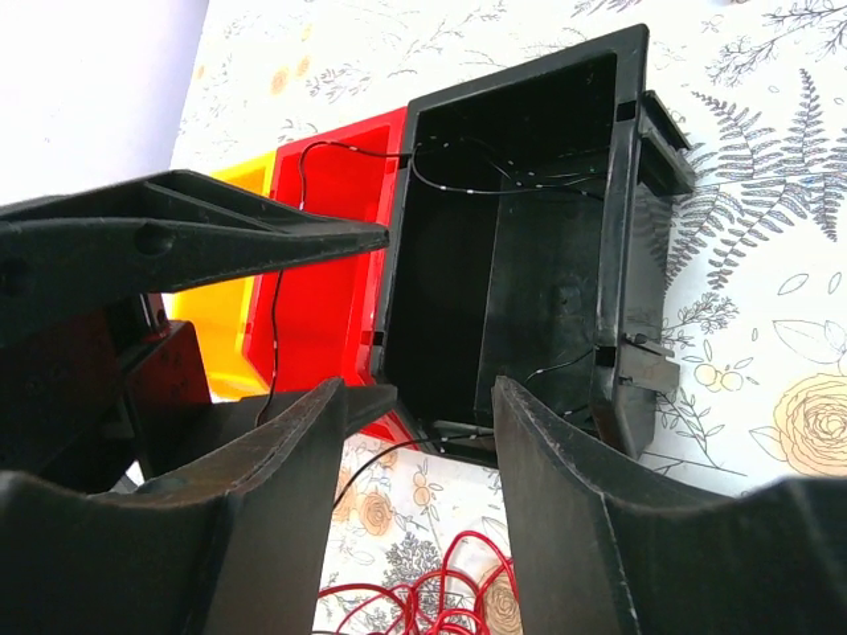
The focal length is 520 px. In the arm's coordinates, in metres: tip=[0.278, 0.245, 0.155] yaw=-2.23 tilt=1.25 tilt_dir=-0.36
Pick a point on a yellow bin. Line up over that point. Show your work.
Yellow bin: pixel (216, 307)
Spot straight below the gripper: (613, 420)
Gap right in the picture ≈ -0.304 m
Gap up in the picture ≈ 0.106 m
Picture right, in the arm's axes = (cos(yaw), sin(yaw)) = (cos(-2.23), sin(-2.23)) = (-0.612, -0.790)
Picture up, in the arm's axes = (-sin(yaw), cos(yaw)) = (0.790, -0.612)
Move = gap right · picture right + gap up · picture up = -0.304 · (-0.612, -0.790) + 0.106 · (0.790, -0.612) = (0.270, 0.175) m
Target = tip + move = (0.278, 0.245) + (0.270, 0.175) = (0.548, 0.420) m
Distance to move = √(0.270² + 0.175²) = 0.322 m
Lined up to begin with (within 0.02 m)? 0.322 ≥ 0.02, so no
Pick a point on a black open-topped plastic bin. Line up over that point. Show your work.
Black open-topped plastic bin: pixel (536, 278)
Spot straight below the gripper: (613, 420)
Gap right in the picture ≈ -0.034 m
Gap up in the picture ≈ 0.078 m
Picture right, in the arm's axes = (cos(yaw), sin(yaw)) = (cos(-2.23), sin(-2.23)) = (-0.612, -0.790)
Picture up, in the arm's axes = (-sin(yaw), cos(yaw)) = (0.790, -0.612)
Move = gap right · picture right + gap up · picture up = -0.034 · (-0.612, -0.790) + 0.078 · (0.790, -0.612) = (0.082, -0.021) m
Target = tip + move = (0.278, 0.245) + (0.082, -0.021) = (0.360, 0.224) m
Distance to move = √(0.082² + (-0.021)²) = 0.085 m
Lined up to begin with (within 0.02 m)? 0.085 ≥ 0.02, so no
